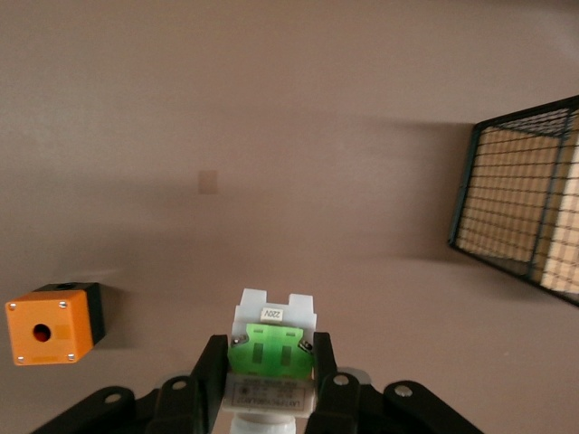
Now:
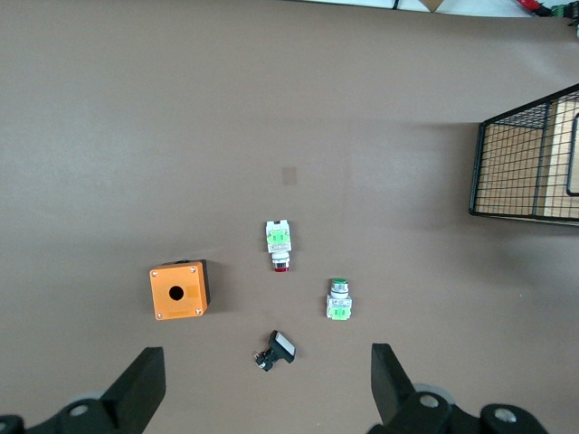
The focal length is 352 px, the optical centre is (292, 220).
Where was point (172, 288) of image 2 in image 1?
[36, 327]
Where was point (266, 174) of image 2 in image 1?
[177, 179]
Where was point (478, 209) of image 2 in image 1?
[459, 243]
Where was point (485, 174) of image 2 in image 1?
[473, 198]
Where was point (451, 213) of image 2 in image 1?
[423, 244]
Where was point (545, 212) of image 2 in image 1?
[545, 280]
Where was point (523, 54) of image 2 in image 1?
[547, 28]
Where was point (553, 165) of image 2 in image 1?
[564, 209]
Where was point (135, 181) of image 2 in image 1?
[5, 177]
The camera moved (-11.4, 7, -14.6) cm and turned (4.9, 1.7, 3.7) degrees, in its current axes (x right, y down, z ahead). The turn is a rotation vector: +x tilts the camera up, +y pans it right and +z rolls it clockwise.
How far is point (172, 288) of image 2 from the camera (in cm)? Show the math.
Same point in image 1: (36, 327)
Lens distortion: small
Without the rotation = (36, 327) rotated by (-4.9, -1.7, -3.7) degrees = (20, 382)
Disparity in x = 20 − 172 = -152 px
Pixels from centre = 20 − 292 = -272 px
Depth = (focal length × move right − pixels from centre × move ahead) / disparity = (352 × (-11.4) − (-272) × (-14.6)) / (-152) = (-4012.8 − 3971.2) / (-152) = -7984 / (-152) = 52.5 cm
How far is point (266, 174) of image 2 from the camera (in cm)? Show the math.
Same point in image 1: (177, 179)
Lens distortion: small
Without the rotation = (177, 179) rotated by (-4.9, -1.7, -3.7) degrees = (165, 217)
Disparity in x = 165 − 266 = -101 px
Pixels from centre = 165 − 292 = -127 px
Depth = (focal length × move right − pixels from centre × move ahead) / disparity = (352 × (-11.4) − (-127) × (-14.6)) / (-101) = (-4012.8 − 1854.2) / (-101) = -5867 / (-101) = 58.1 cm
